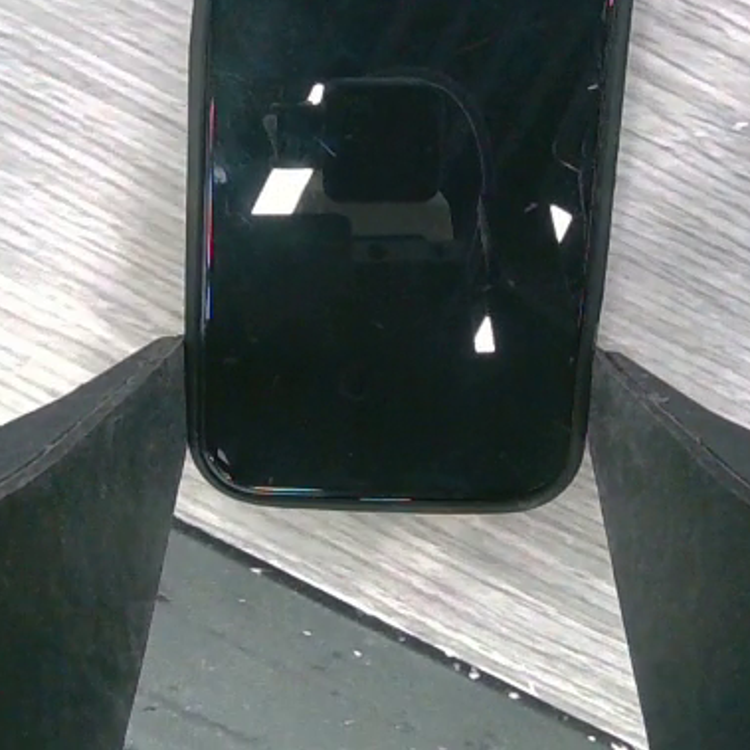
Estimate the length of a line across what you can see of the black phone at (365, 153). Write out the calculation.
True size ≈ 8.0 cm
Endpoints: (191, 149), (615, 159)
Apparent size = √((615 - 191)² + (159 - 149)²) = 424 px
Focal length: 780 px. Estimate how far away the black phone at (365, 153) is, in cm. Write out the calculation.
Distance = focal length × true size / apparent size = 780 × 8.0 / 424 = 14.7 cm
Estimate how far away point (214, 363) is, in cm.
15.4
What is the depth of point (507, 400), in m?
0.152
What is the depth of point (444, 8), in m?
0.142
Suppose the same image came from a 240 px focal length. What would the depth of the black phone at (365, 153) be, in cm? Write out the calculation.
Distance = focal length × true size / apparent size = 240 × 8.0 / 424 = 4.5 cm
